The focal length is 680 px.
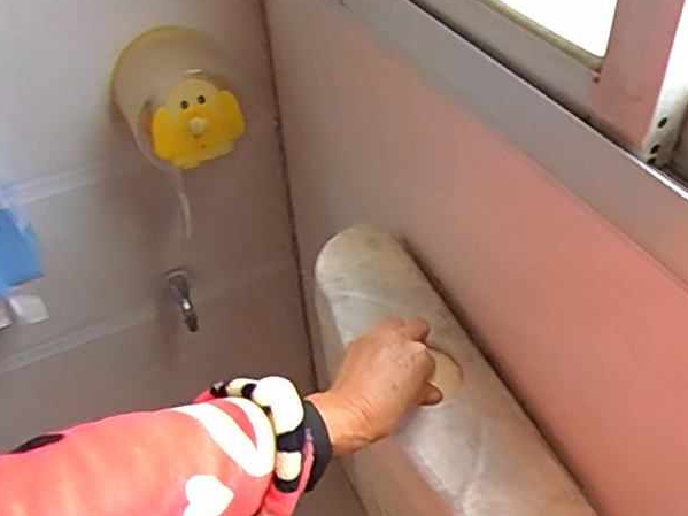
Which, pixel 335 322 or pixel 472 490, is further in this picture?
pixel 335 322

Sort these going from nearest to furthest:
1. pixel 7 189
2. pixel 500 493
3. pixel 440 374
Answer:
pixel 500 493 → pixel 440 374 → pixel 7 189

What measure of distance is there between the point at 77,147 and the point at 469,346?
67.1cm

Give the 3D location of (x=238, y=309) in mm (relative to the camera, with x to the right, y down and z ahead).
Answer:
(-199, 98, 1293)

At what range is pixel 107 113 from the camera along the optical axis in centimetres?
98.4

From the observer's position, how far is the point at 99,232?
1059mm

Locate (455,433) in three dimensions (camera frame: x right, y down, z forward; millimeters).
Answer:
(96, 152, 592)

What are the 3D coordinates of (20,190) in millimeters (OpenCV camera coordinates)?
(-468, -98, 989)

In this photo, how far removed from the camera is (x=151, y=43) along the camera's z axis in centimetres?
89.0

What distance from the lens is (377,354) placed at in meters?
0.556

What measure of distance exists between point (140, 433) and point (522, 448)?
33.0 centimetres

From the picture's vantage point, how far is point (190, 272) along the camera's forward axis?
121.3 centimetres

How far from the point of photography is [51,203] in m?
1.023

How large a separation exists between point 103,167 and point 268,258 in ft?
1.175

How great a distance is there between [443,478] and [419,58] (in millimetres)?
647

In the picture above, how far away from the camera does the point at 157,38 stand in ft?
2.945

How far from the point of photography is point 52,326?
1153mm

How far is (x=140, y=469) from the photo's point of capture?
37.6cm

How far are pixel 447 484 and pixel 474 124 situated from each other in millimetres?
741

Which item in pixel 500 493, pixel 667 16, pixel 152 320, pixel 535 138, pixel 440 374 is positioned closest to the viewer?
pixel 667 16

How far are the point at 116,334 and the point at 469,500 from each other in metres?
0.838

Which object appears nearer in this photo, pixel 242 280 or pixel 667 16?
pixel 667 16

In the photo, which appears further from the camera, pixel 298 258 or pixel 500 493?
pixel 298 258
